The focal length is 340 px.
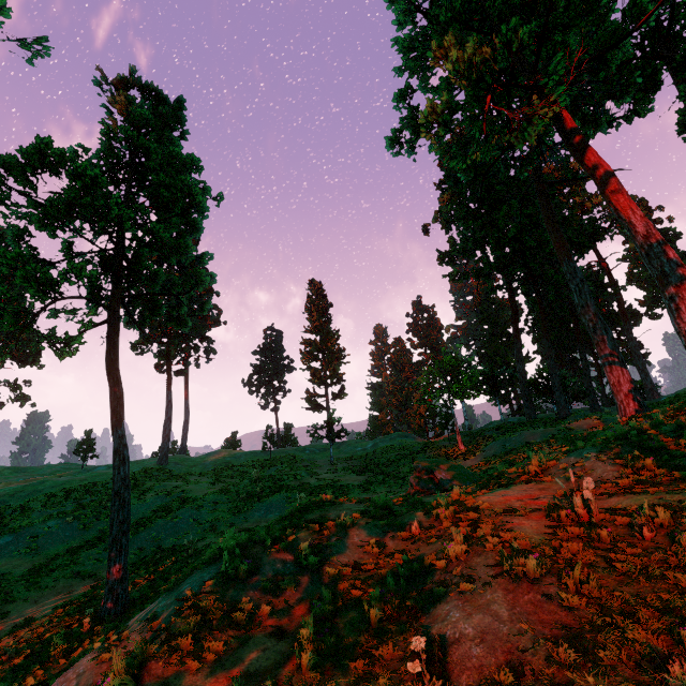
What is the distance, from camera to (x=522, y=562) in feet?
17.0

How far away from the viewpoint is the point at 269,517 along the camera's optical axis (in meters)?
19.5

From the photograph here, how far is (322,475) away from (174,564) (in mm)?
13295

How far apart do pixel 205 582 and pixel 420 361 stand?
188ft

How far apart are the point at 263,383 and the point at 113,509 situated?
4680cm

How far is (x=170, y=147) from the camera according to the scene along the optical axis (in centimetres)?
1569

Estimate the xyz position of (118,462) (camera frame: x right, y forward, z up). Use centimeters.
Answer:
(-789, 1205, -420)

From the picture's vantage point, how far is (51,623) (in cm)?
1159

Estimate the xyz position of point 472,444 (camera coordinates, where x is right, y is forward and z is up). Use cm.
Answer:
(1056, 2805, -828)

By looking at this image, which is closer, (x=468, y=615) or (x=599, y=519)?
(x=468, y=615)

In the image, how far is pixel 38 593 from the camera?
48.5 feet

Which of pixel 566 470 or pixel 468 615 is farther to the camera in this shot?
pixel 566 470

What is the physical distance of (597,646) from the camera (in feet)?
12.6

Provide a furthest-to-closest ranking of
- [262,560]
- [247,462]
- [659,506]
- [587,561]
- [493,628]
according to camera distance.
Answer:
[247,462]
[262,560]
[659,506]
[587,561]
[493,628]

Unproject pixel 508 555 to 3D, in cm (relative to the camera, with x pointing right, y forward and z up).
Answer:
(261, 541, -335)

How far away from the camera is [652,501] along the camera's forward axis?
645 cm

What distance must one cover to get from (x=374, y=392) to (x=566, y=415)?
47.3 meters

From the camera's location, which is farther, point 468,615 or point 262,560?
point 262,560

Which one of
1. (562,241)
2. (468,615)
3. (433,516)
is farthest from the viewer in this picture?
(562,241)

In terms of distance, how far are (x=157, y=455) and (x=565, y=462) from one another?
61630 millimetres

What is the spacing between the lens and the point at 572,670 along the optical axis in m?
3.66

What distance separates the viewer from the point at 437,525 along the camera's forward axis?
327 inches

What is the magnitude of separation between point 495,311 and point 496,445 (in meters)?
47.8
